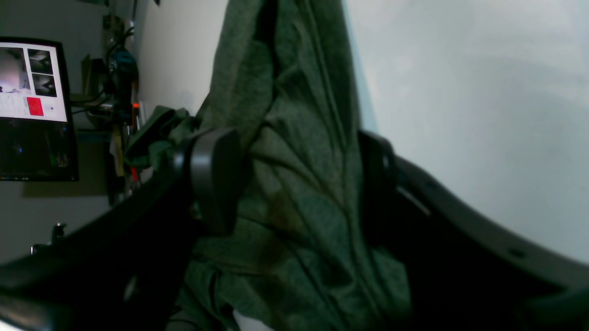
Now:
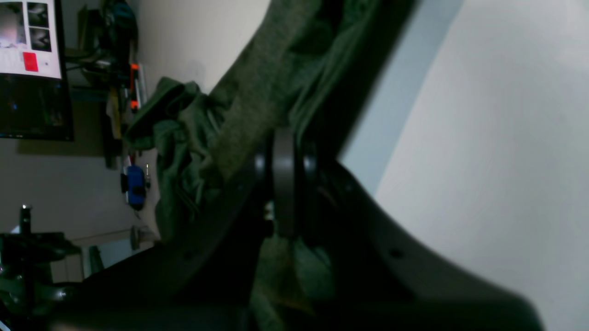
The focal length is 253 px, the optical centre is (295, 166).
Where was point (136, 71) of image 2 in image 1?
[137, 108]
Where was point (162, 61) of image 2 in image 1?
[158, 95]
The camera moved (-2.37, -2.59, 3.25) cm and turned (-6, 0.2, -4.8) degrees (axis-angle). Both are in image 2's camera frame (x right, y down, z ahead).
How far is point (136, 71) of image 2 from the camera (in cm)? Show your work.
Match in image 1: (137, 108)
Lens distortion: small
Corrected for the turn = (137, 108) rotated by (6, -0.2, 4.8) degrees = (137, 65)
Parallax in y = 65 - 71 = -6 px, too small to triangulate
Depth by eye ~ 65.1 cm
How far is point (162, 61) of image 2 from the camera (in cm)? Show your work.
Match in image 1: (158, 95)
Lens distortion: small
Corrected for the turn = (158, 95) rotated by (6, -0.2, 4.8) degrees = (159, 53)
Parallax in y = 53 - 61 = -8 px, too small to triangulate
Depth by eye ~ 40.4 cm
